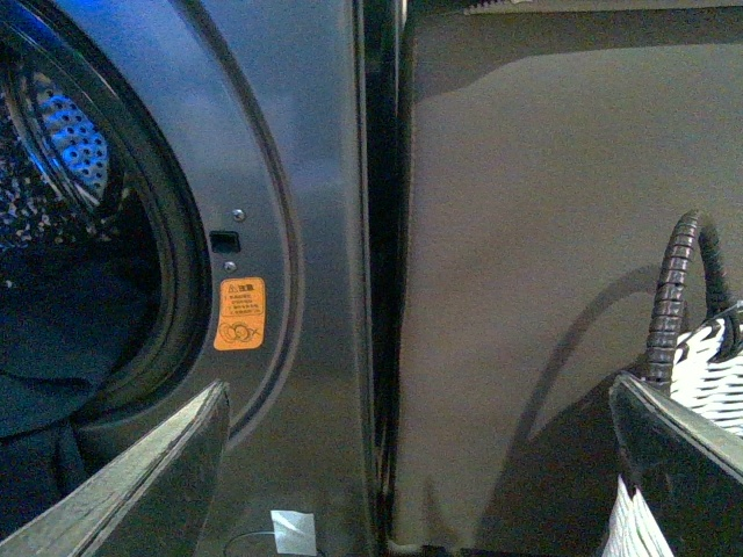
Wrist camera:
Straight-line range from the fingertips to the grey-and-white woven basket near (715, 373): 27.8 cm.
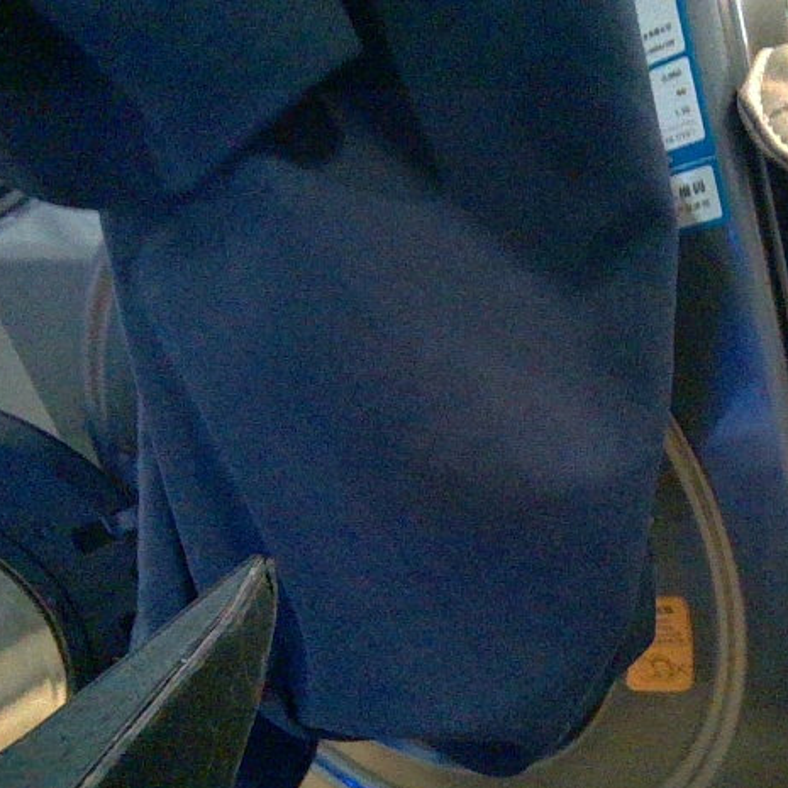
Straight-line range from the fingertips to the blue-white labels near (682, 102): 20.0 cm.
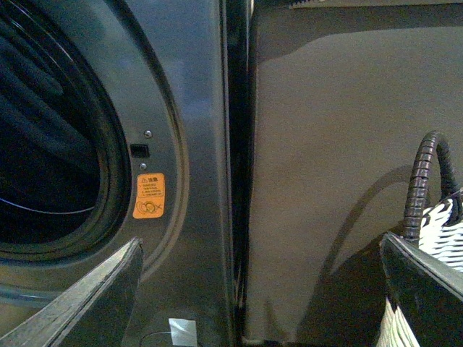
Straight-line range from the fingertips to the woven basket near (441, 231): 26.9 cm.
